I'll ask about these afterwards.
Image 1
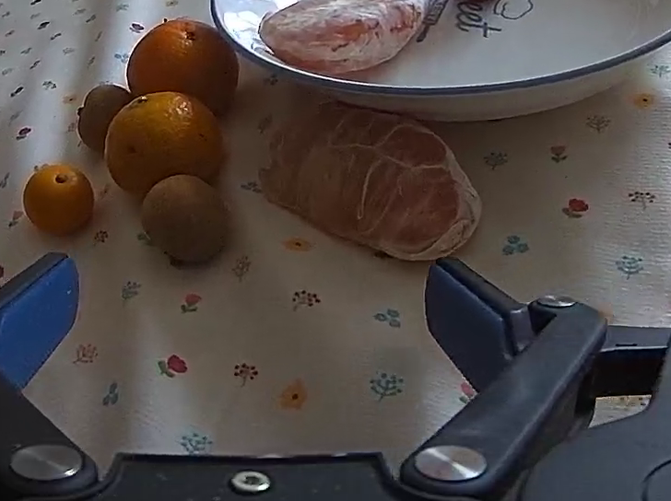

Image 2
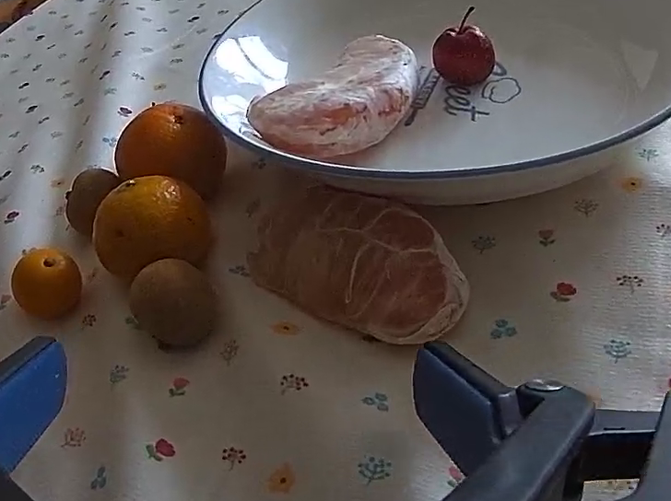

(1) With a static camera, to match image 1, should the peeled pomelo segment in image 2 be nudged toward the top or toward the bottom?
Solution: toward the top
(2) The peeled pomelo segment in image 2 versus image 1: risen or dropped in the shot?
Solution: dropped
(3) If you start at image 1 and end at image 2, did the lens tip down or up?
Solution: up
